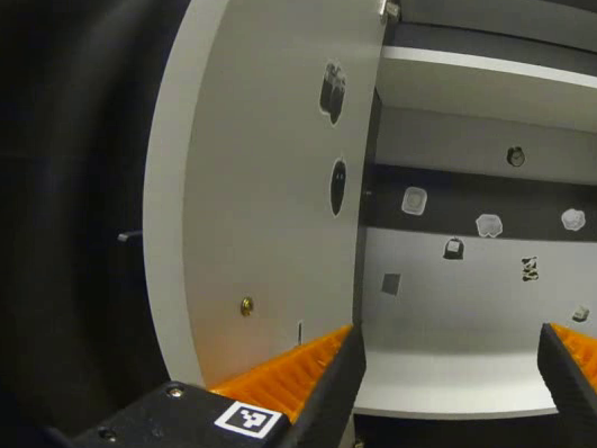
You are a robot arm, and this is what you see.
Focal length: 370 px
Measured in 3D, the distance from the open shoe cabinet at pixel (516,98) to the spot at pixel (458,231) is 28 cm.
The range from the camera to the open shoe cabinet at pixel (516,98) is 36 cm.
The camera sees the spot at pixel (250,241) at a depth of 12 cm.
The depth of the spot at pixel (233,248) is 11 cm.
